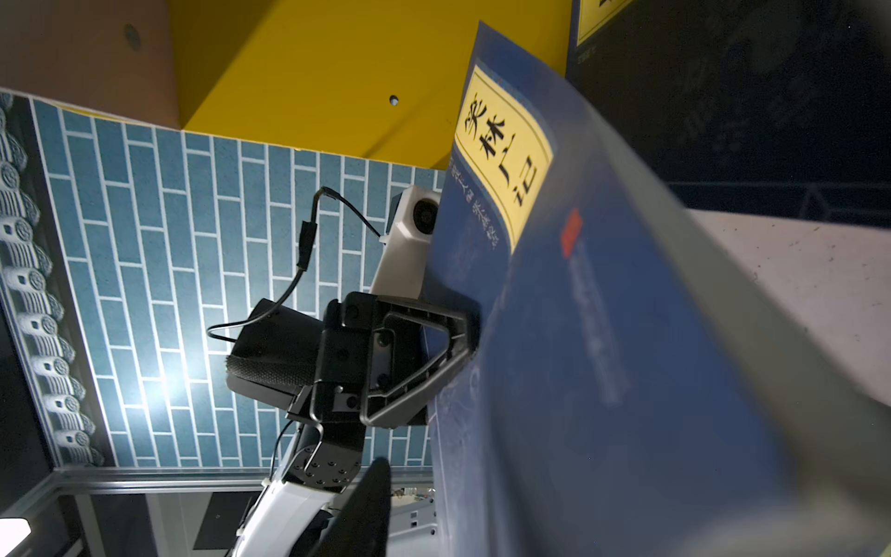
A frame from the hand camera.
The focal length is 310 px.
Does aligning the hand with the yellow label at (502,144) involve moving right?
Yes
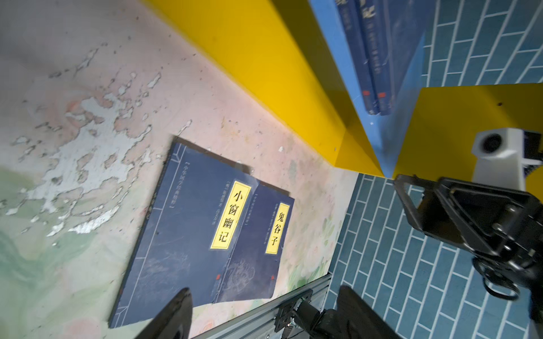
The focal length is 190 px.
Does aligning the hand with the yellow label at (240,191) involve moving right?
No
